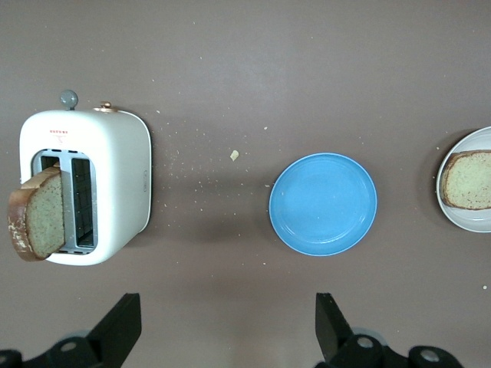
Operator: Locate the bread slice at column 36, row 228 relative to the gripper fingertips. Express the answer as x, y, z in centimeters on the camera axes x forward, y right, z up.
Robot: [19.6, -24.9, 1.2]
Operator: what's the x/y/z offset of the toaster from the fingertips in centimeters? camera axes: x forward, y right, z up
Robot: [22.8, -18.6, 11.8]
